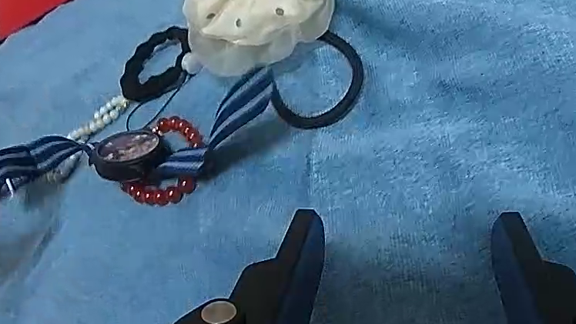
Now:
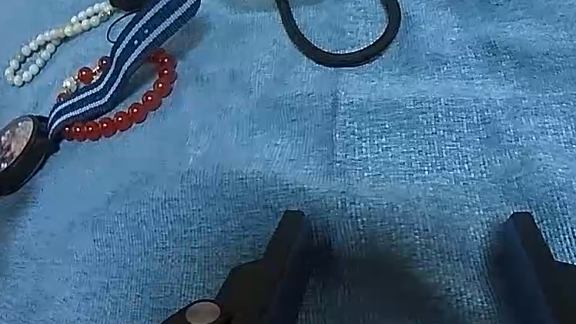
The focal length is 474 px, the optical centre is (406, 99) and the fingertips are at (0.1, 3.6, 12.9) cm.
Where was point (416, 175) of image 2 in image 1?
[381, 218]
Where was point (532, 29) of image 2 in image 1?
[479, 62]
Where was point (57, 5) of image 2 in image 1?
[80, 103]
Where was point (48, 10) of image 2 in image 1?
[73, 109]
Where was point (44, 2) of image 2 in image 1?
[68, 102]
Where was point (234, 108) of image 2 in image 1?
[232, 179]
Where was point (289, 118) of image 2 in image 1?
[275, 181]
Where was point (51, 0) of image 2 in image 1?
[74, 99]
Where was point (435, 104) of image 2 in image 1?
[393, 151]
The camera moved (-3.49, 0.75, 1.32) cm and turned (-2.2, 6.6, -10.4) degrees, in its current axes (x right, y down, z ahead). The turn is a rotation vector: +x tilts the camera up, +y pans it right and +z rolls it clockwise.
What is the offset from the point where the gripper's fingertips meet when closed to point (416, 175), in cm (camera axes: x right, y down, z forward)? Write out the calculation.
Same point in image 1: (381, 218)
Lens distortion: small
With the camera's turn undone = (381, 218) rotated by (2.2, -6.6, 10.4) degrees = (307, 189)
Shift in x = 307 − 416 = -109 px
Pixels from centre = 307 − 406 = -99 px
Depth = (focal length × move right − pixels from centre × move ahead) ÷ shift = (474 × (-3.49) − (-99) × 1.32) ÷ (-109) = (-1654.26 − (-130.68)) ÷ (-109) = -1523.58 ÷ (-109) = 14.0 cm
Right of the camera = (x − centre x) × depth ÷ focal length = (416 − 406) × 14.0 ÷ 474 = 0.3 cm
Down from the camera = (y − centre y) × depth ÷ focal length = (175 − 99) × 14.0 ÷ 474 = 2.2 cm
From the fingertips = (right, down, depth) − fingertips = (0.3, 2.2, 14.0) − (0.1, 3.6, 12.9) = (0.2, -1.4, 1.1) cm
Between the fingers? maybe
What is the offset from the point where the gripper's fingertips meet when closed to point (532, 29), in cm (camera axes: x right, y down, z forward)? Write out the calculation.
Same point in image 1: (479, 62)
Lens distortion: small
With the camera's turn undone = (479, 62) rotated by (2.2, -6.6, 10.4) degrees = (431, 53)
Shift in x = 431 − 532 = -101 px
Pixels from centre = 431 − 406 = 25 px
Depth = (focal length × move right − pixels from centre × move ahead) ÷ shift = (474 × (-3.49) − 25 × 1.32) ÷ (-101) = (-1654.26 − 33) ÷ (-101) = -1687.26 ÷ (-101) = 16.7 cm
Right of the camera ≈ 4.6 cm
Down from the camera ≈ -2.5 cm
From the fingertips = (right, down, depth) − fingertips = (4.6, -2.5, 16.7) − (0.1, 3.6, 12.9) = (4.5, -6.1, 3.8) cm
Between the fingers? no
